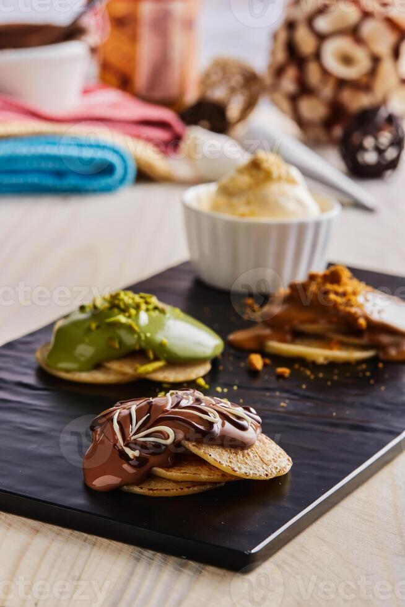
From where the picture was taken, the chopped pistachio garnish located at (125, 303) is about sixty-two centimetres away.
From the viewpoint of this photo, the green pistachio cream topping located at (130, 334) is sixty-one centimetres away.
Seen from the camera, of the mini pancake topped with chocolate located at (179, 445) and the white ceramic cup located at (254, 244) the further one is the white ceramic cup.
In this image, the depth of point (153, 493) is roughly fifty-one centimetres.
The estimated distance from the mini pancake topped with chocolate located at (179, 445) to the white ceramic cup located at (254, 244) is twenty-three centimetres.
